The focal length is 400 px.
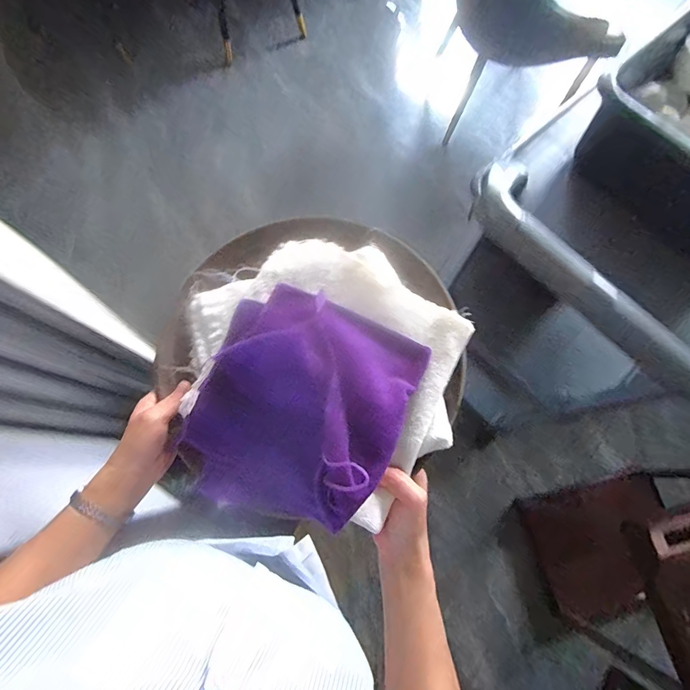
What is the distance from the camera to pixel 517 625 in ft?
4.146

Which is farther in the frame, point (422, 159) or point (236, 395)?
point (422, 159)

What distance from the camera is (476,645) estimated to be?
1.268 meters

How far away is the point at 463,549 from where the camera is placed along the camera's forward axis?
1.387 metres

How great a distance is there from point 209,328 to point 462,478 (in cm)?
122.0

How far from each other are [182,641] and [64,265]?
1731mm

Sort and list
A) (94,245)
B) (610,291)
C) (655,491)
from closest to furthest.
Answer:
(610,291) < (655,491) < (94,245)

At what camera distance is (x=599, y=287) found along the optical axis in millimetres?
486

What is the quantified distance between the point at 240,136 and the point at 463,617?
2.116 m

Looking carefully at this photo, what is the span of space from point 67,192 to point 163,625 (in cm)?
192.5

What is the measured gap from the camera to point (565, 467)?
139.3cm

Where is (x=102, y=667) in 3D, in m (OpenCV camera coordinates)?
(-0.145, 0.193, 0.240)

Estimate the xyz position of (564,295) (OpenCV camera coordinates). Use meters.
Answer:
(0.549, -0.124, 0.998)

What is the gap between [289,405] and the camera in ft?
1.300

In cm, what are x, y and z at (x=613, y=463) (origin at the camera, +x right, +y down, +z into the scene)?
(91.8, 40.5, 136.9)

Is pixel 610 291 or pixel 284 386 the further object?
pixel 610 291

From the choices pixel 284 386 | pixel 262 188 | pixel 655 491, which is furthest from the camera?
pixel 262 188

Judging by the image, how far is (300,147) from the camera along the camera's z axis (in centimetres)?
186.6

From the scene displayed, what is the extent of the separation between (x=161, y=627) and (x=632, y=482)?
1591 millimetres

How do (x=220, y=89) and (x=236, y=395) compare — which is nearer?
(x=236, y=395)

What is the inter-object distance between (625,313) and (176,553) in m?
0.537

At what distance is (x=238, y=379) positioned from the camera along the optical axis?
40.7 cm

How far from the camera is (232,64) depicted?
6.360 ft
